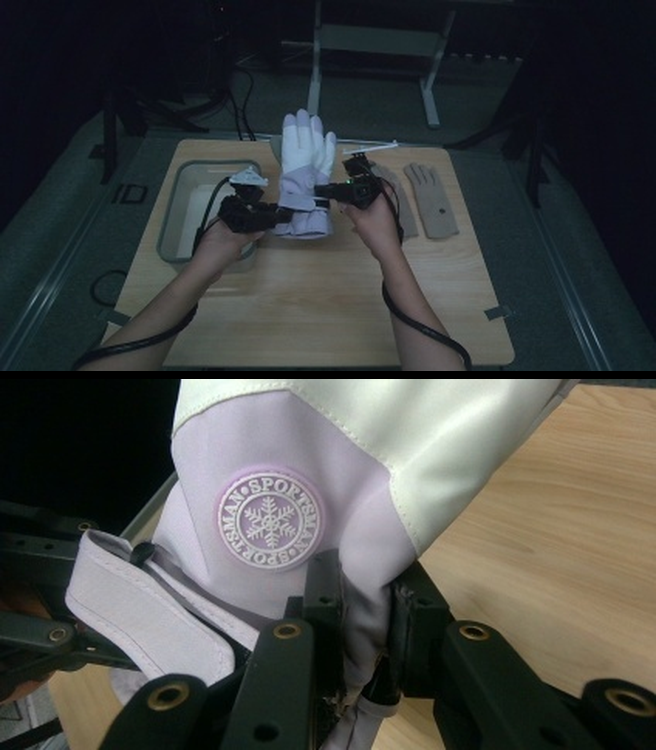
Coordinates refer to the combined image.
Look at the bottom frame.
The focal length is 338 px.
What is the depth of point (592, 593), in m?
0.239
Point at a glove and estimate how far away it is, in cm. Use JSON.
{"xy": [372, 441], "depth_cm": 7.8}
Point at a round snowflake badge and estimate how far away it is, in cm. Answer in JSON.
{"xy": [268, 522], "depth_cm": 8.7}
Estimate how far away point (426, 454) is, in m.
0.075
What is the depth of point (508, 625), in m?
0.250
